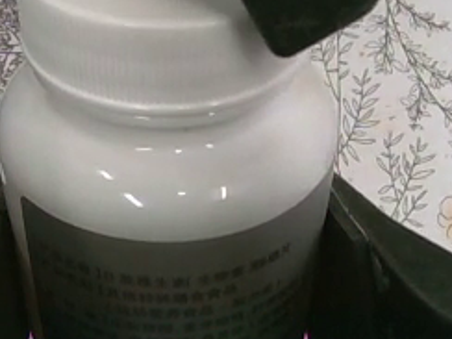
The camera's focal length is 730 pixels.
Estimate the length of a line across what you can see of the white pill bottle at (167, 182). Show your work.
Actual size ≈ 4.6 cm
Edge pixels: (1, 164), (327, 201)
Apparent size = √((327 - 1)² + (201 - 164)²) = 328 px
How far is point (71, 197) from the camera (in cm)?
9.2
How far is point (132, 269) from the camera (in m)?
0.094
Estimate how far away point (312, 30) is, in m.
0.076
